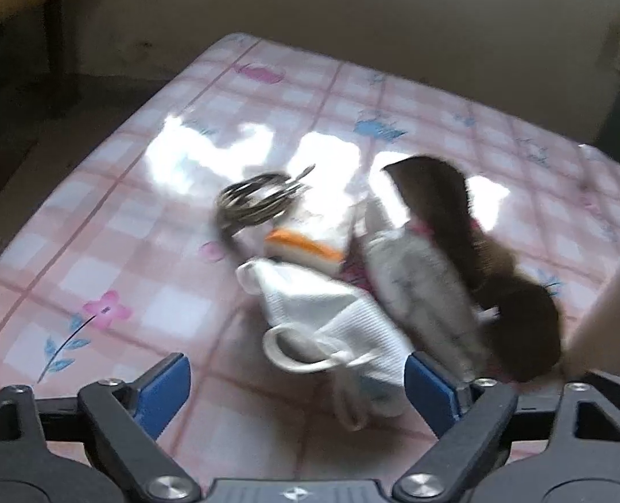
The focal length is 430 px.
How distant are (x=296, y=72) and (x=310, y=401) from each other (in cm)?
40.8

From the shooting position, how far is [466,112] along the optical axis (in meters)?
0.52

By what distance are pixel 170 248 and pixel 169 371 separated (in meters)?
0.17

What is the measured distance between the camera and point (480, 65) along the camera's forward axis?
984mm

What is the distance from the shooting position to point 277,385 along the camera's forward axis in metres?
0.22

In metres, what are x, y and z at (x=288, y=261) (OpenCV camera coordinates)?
(-0.014, 0.006, 0.272)

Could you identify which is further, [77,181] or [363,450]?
[77,181]

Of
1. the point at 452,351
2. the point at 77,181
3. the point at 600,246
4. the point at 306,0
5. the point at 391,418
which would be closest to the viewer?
the point at 391,418

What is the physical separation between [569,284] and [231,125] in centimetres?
34.1

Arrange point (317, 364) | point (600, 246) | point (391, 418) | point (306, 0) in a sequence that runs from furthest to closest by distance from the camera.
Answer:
point (306, 0) > point (600, 246) > point (391, 418) > point (317, 364)

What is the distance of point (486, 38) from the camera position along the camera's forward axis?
92.8 cm

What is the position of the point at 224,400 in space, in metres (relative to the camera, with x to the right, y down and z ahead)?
(-0.044, 0.077, 0.210)

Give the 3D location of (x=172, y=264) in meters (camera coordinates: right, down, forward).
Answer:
(-0.088, 0.008, 0.265)

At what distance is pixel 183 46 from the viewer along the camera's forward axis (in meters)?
1.00

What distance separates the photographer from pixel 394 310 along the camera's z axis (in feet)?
0.85

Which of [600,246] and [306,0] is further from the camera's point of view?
[306,0]

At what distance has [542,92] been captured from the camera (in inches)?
39.47

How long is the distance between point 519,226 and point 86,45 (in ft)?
3.86

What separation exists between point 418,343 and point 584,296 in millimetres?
185

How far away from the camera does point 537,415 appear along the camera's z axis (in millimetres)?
83

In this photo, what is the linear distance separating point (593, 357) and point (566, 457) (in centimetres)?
22.6

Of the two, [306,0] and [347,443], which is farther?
[306,0]

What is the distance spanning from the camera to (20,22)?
32.89 inches
